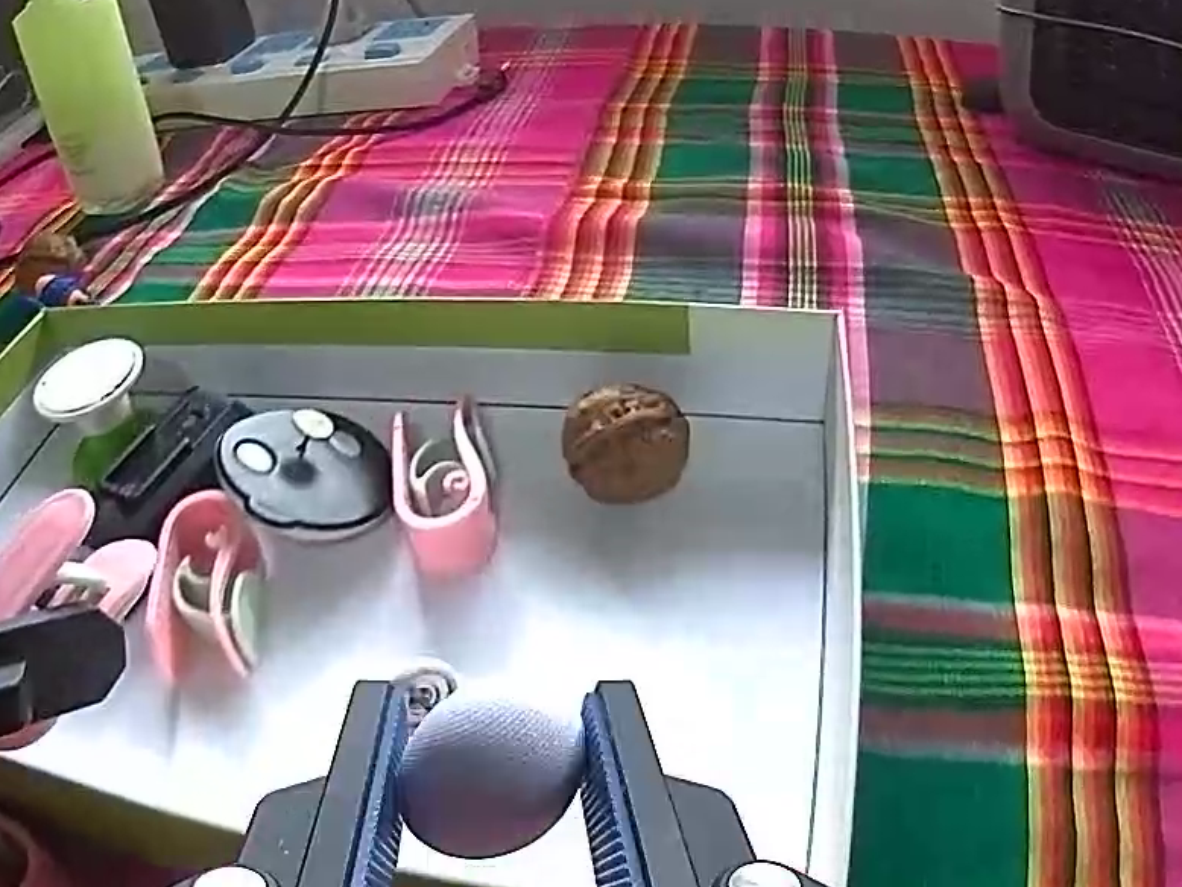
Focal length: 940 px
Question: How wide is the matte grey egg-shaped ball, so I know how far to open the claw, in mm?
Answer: 21

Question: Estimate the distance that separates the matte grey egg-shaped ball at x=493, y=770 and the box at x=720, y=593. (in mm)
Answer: 106

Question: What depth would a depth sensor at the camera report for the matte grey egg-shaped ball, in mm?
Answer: 107

